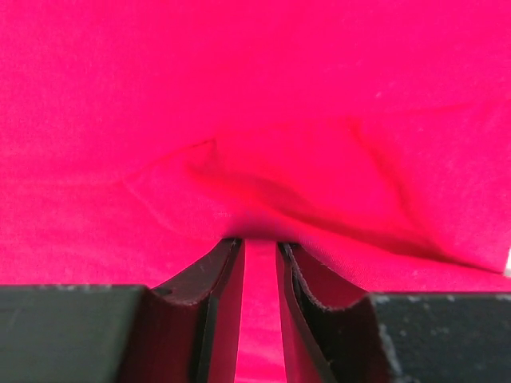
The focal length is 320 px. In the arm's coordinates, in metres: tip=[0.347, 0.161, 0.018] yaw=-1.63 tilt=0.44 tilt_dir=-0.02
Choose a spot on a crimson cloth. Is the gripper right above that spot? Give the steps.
Crimson cloth: pixel (341, 128)
Going straight down, the gripper lands at: (258, 234)
Gap right in the image: about 0.034 m
Gap up in the image: about 0.051 m
Image right, in the arm's axes = (cos(yaw), sin(yaw)) = (cos(-1.63), sin(-1.63)) = (-0.059, -0.998)
Image up, in the arm's axes = (-sin(yaw), cos(yaw)) = (0.998, -0.059)
Move = gap right * image right + gap up * image up = 0.034 * (-0.059, -0.998) + 0.051 * (0.998, -0.059) = (0.049, -0.037) m
New position = tip + move = (0.347, 0.161) + (0.049, -0.037) = (0.396, 0.124) m
Distance to move = sqrt(0.049^2 + (-0.037)^2) = 0.061 m
Lined up (within 0.02 m)? 0.061 >= 0.02, so no
